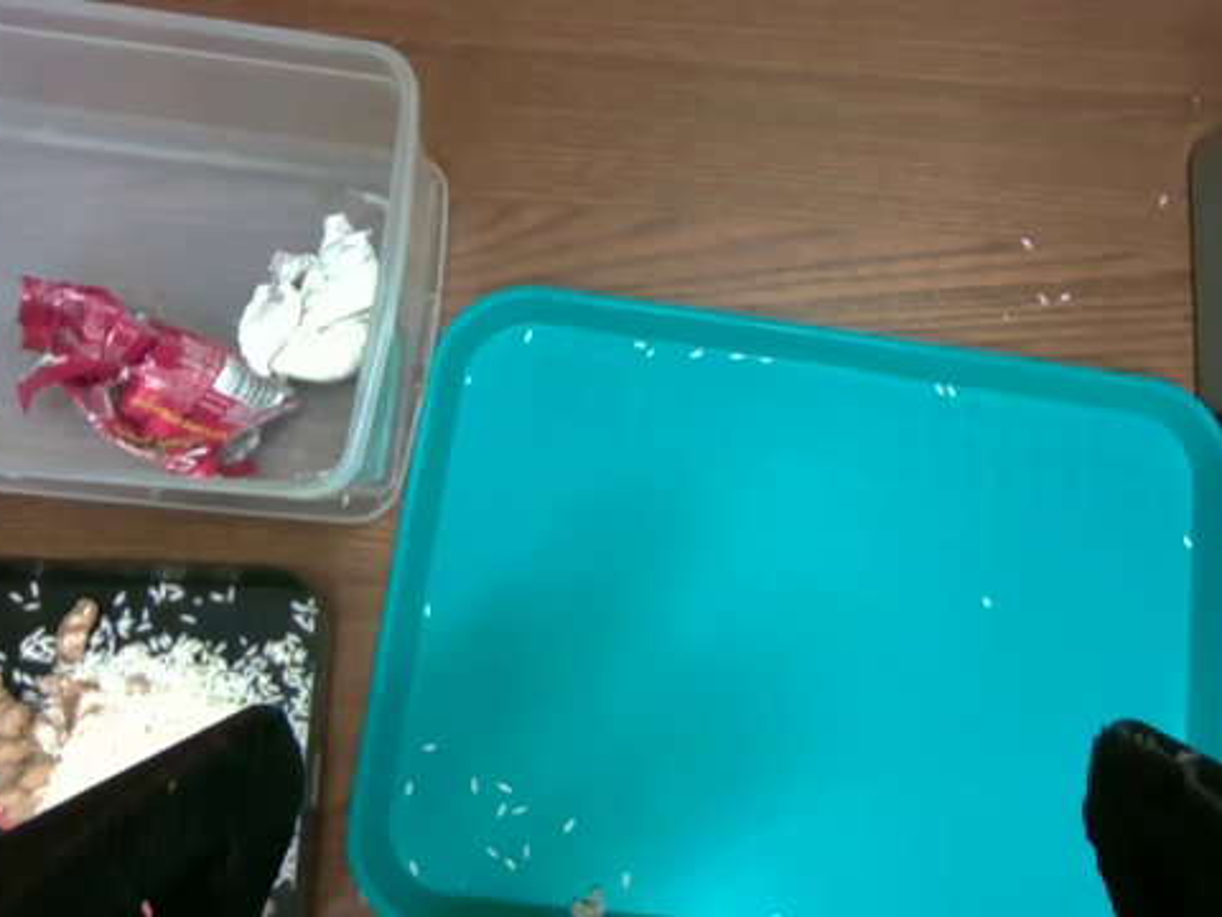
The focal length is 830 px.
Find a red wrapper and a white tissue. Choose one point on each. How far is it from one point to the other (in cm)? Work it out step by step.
Red wrapper: pixel (171, 396), depth ≈ 38.4 cm
White tissue: pixel (301, 329), depth ≈ 37.0 cm
Gap across the image ≈ 7.4 cm
Depth gap = 38.4 − 37.0 = 1.4 cm
Distance = √(gap across the image² + depth gap²) = √(7.4² + 1.4²) = 7.5 cm
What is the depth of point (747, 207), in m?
0.445
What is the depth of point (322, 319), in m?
0.371
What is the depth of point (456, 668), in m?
0.390
